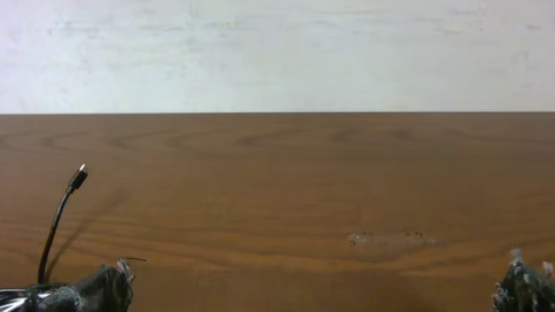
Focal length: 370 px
### What's the depth to the plain whitish wall located at <309, 33>? Reply in plain English.
56.3 centimeters, roughly.

### What's the depth to pixel <391, 184>? Reply in plain English.
42.2 centimeters, roughly.

### What's the depth to pixel <77, 95>? Reply in plain English.
67.1 centimeters, roughly.

### What's the depth to pixel <464, 271>? Reply in plain English.
30.1 centimeters, roughly.

